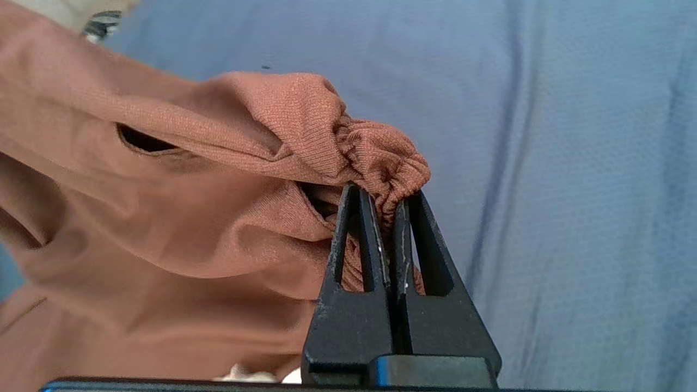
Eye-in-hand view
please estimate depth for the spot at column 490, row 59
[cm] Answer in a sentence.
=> The depth of the spot at column 490, row 59 is 40.7 cm.
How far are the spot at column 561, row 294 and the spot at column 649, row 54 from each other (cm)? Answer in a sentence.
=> A straight line from the spot at column 561, row 294 to the spot at column 649, row 54 would be 29.0 cm long.
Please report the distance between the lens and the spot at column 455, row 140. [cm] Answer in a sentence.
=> The picture puts the spot at column 455, row 140 at a depth of 36.7 cm.
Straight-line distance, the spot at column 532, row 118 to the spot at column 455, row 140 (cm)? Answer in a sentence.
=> The distance from the spot at column 532, row 118 to the spot at column 455, row 140 is 8.3 cm.
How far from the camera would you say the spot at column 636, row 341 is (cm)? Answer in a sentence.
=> The z-distance from the camera to the spot at column 636, row 341 is 26.1 cm.
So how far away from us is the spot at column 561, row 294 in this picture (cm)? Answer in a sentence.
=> Looking through the camera, the spot at column 561, row 294 is about 28.5 cm away.
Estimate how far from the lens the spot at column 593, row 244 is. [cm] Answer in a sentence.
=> In this image, the depth of the spot at column 593, row 244 is roughly 29.6 cm.
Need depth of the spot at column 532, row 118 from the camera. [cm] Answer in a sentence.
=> From the viewpoint of this photo, the spot at column 532, row 118 is 36.0 cm away.
